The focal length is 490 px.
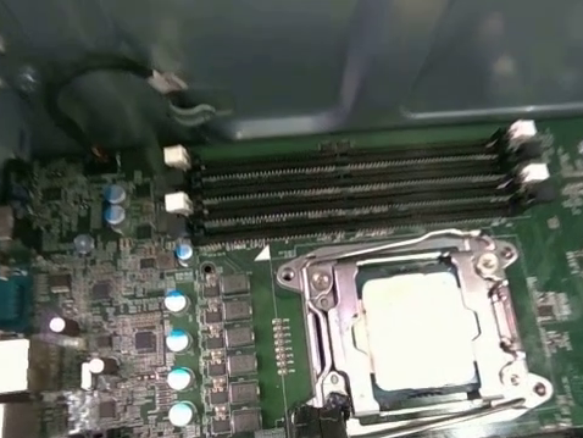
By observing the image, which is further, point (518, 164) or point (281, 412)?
point (518, 164)

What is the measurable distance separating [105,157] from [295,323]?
10.5cm

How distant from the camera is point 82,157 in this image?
212 mm

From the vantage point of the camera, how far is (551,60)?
0.628 feet

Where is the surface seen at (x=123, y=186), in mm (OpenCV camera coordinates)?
(-73, -14, 210)

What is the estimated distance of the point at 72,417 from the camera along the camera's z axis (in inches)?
6.97

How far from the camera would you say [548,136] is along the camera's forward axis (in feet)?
0.754

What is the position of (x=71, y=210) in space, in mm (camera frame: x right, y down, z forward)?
(-93, -4, 204)

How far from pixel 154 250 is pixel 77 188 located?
1.76 inches

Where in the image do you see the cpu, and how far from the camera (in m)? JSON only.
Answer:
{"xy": [416, 327], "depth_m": 0.187}

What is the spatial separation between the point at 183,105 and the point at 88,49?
0.045 metres

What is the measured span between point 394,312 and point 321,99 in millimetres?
92

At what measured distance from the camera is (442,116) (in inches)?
8.74

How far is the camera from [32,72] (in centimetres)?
16.0

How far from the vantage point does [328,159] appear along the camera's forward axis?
21.7 cm

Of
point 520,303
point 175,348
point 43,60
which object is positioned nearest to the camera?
point 43,60

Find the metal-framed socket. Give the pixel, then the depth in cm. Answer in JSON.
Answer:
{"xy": [322, 306], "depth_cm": 19.2}

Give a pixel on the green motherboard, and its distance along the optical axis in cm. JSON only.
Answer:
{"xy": [122, 306], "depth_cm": 19.2}

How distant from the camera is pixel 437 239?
20.5 cm

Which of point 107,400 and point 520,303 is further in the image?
point 520,303
